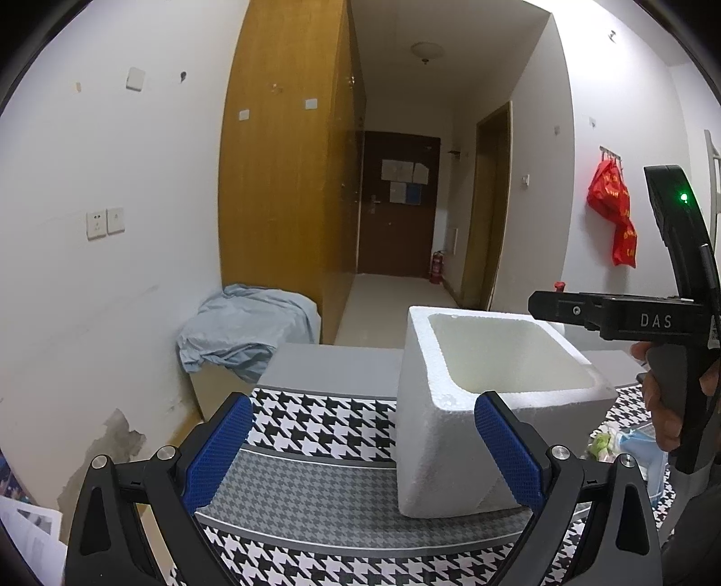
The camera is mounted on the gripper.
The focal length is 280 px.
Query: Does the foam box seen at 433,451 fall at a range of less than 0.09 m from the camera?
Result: no
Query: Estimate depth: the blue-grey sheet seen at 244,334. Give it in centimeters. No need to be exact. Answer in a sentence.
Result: The blue-grey sheet seen at 244,334 sits 105 cm from the camera.
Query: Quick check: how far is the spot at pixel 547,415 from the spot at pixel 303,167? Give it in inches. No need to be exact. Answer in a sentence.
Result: Measured in 3D, the distance from the spot at pixel 547,415 to the spot at pixel 303,167 is 53 in.
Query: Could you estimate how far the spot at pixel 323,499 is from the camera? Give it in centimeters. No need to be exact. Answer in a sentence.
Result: The spot at pixel 323,499 is at a depth of 24 cm.
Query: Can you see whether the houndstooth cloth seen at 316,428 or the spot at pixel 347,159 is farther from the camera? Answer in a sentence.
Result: Comparing the spot at pixel 347,159 and the houndstooth cloth seen at 316,428, the more distant object is the spot at pixel 347,159.
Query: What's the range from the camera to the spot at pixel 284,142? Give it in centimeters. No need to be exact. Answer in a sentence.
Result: Relative to the camera, the spot at pixel 284,142 sits at a depth of 113 cm.
